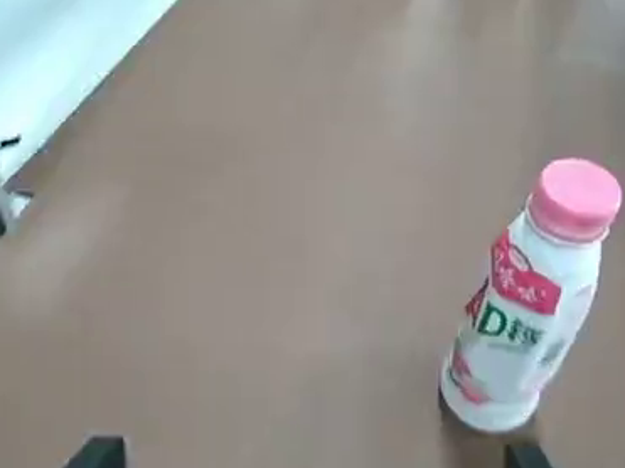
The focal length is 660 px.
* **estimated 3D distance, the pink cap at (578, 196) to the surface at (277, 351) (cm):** 24.7
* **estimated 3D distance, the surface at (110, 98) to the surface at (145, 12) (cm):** 16.6
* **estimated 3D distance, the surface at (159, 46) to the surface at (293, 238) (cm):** 30.7
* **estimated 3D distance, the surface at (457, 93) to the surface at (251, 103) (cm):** 21.5
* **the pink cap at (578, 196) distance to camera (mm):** 297
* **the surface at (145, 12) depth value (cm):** 76.2
